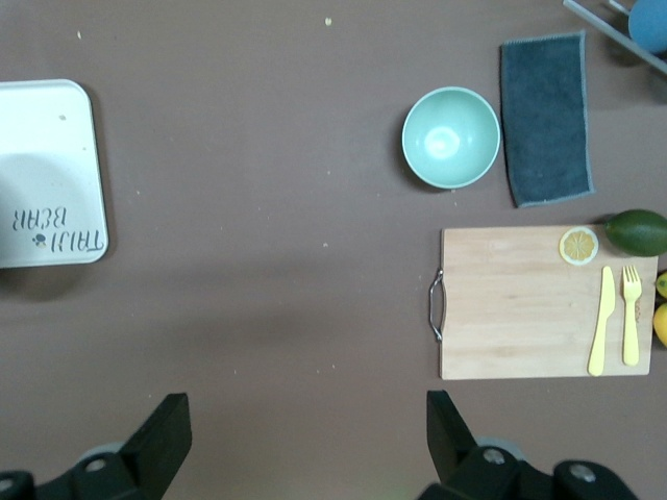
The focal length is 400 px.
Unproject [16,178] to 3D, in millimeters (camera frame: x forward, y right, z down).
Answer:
(599, -480, -110)

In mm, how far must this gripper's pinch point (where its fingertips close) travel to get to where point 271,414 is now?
534

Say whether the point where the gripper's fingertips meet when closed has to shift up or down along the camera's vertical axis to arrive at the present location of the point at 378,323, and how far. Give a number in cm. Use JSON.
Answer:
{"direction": "down", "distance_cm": 5.2}

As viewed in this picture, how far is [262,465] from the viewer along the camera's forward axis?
0.660 meters

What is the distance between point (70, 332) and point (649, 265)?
90.5cm

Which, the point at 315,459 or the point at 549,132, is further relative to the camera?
the point at 315,459

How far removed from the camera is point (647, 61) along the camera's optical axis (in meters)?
0.585

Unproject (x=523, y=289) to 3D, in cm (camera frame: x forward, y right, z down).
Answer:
(61.5, 28.8, 5.7)

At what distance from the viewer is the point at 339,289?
0.623 metres

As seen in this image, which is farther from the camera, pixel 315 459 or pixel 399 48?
pixel 315 459

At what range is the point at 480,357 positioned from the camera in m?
0.628

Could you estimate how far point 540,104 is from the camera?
0.586 meters

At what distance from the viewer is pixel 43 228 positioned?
0.607 meters

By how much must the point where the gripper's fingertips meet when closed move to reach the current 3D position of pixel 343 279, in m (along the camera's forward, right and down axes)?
(0.458, 0.022, -0.017)

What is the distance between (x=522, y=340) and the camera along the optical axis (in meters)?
0.625

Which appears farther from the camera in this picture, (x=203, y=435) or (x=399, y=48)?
(x=203, y=435)

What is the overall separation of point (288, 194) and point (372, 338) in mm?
258

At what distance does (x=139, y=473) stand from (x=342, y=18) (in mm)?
612

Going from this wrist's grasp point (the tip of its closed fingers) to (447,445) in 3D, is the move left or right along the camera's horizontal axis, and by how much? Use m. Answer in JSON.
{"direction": "right", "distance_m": 0.044}

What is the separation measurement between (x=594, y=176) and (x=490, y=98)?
0.653 ft

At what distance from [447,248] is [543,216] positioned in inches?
6.13

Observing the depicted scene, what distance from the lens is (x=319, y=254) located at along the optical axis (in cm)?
61.6

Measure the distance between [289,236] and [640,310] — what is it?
1.821 feet

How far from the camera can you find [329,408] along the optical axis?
64.7cm

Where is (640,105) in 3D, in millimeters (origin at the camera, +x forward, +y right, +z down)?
(592, 452, -216)
